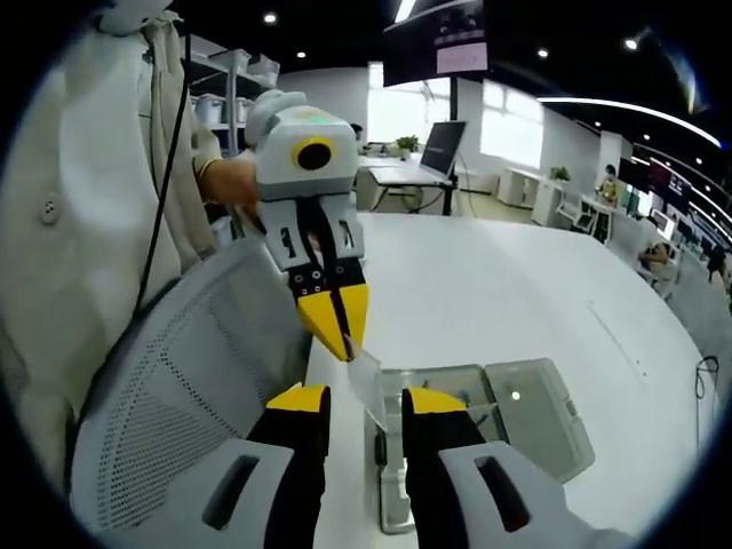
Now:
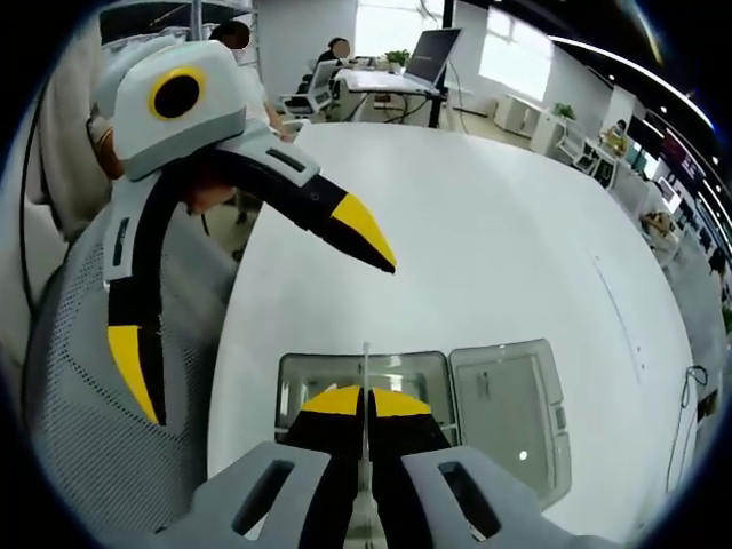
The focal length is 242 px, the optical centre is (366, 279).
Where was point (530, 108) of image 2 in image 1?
[528, 178]
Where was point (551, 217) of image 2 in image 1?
[549, 278]
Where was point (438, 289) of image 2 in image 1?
[467, 337]
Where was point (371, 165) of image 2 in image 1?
[404, 250]
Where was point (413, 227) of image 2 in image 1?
[443, 296]
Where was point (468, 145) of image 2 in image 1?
[477, 228]
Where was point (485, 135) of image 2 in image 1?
[491, 216]
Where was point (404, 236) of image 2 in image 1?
[437, 303]
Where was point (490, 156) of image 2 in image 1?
[496, 235]
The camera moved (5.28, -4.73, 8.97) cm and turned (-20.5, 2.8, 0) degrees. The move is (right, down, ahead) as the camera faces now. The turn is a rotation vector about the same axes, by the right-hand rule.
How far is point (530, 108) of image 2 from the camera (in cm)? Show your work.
In image 1: (528, 178)
Lens distortion: too large to triangulate
Depth by eye ≈ 261.0 cm
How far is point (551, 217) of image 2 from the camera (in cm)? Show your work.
In image 1: (549, 278)
Lens distortion: too large to triangulate
Depth by eye ≈ 36.0 cm
